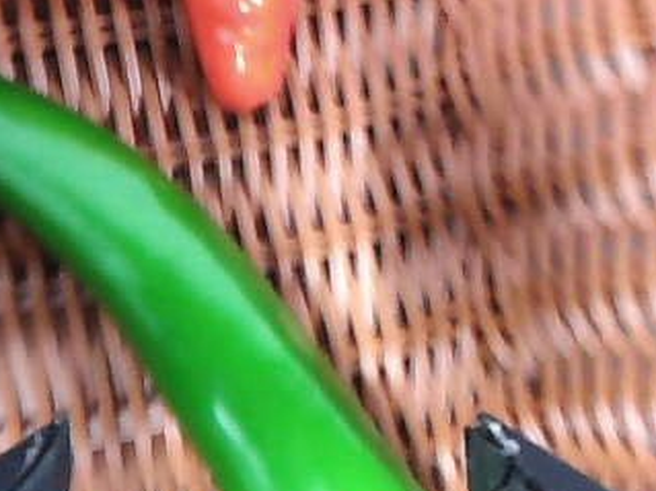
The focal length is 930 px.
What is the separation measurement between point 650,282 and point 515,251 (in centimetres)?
2.7

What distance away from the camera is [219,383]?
140 mm

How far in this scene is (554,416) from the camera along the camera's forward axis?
170 millimetres

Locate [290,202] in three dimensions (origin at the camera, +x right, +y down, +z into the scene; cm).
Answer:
(-0.7, -0.8, 17.7)

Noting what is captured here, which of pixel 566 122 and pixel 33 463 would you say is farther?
pixel 566 122

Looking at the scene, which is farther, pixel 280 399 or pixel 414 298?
pixel 414 298

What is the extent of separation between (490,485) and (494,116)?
76 millimetres

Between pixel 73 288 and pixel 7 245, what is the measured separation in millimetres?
14

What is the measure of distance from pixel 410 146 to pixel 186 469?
7.4cm

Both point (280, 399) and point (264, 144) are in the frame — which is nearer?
point (280, 399)

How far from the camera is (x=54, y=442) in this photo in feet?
0.391

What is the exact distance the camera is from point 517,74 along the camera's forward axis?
0.555ft

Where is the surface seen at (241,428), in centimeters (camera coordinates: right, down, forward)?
(-1.3, 2.8, 14.0)

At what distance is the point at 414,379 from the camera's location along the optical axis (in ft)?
0.589

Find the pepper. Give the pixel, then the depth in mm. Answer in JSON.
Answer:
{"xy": [198, 362], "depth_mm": 141}

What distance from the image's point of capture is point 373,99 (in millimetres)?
180

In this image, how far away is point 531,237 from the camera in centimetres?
17.0

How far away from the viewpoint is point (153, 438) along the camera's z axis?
16.9cm
